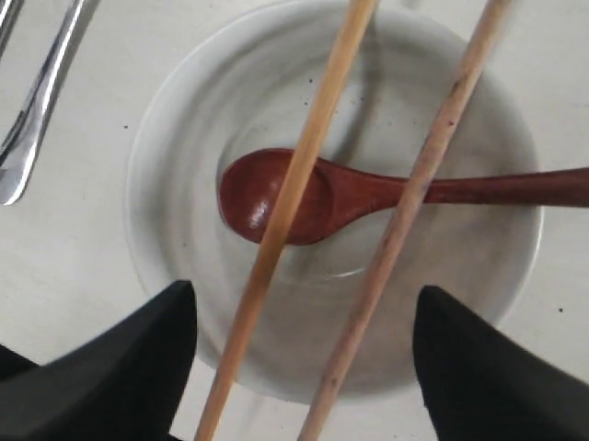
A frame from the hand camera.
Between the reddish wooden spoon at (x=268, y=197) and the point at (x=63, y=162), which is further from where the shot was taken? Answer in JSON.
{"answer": "point at (x=63, y=162)"}
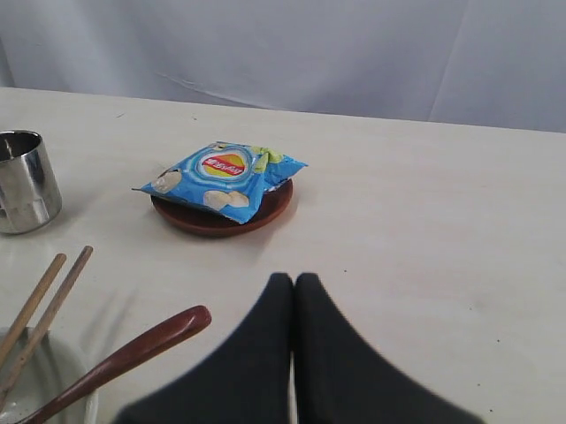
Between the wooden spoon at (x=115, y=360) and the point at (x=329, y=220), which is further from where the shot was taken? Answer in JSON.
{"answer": "point at (x=329, y=220)"}
